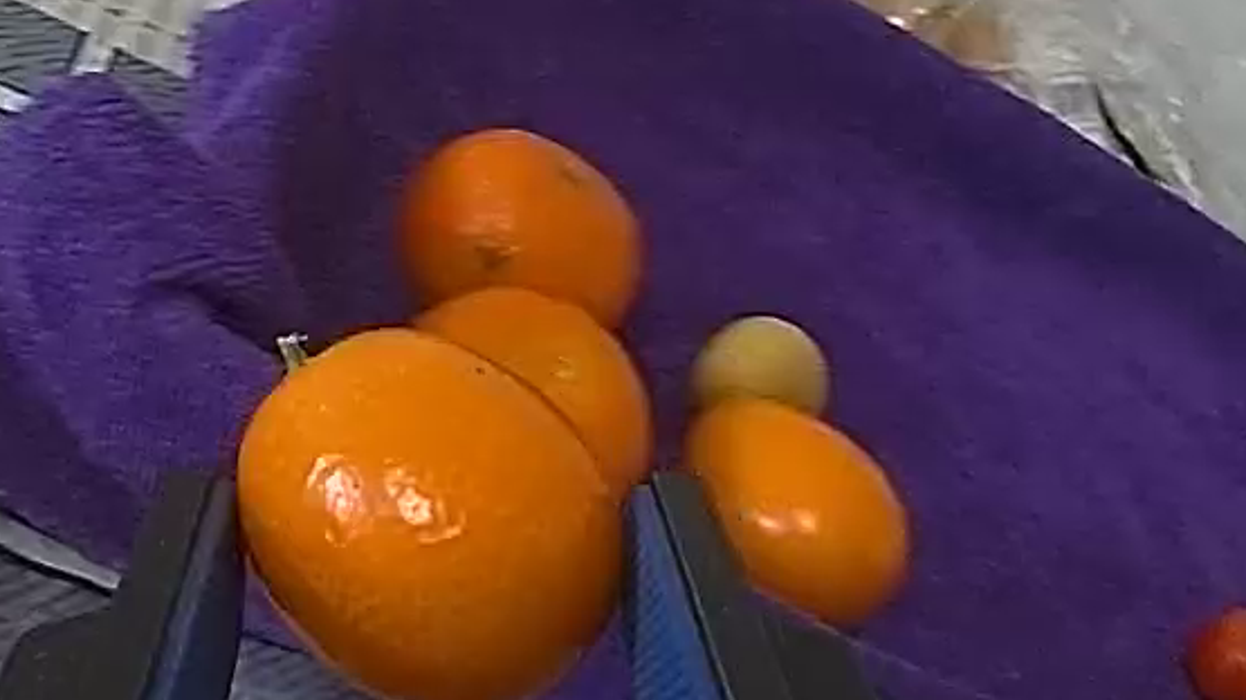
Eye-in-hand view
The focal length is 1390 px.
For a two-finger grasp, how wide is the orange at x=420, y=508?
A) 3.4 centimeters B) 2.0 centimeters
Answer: A
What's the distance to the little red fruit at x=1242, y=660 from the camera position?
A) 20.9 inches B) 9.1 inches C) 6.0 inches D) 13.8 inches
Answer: B
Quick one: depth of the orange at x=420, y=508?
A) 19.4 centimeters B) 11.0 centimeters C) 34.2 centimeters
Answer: B
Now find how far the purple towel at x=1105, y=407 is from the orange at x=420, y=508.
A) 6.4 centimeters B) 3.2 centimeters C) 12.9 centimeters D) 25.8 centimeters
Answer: D
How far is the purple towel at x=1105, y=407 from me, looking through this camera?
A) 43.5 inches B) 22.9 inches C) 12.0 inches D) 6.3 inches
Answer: C
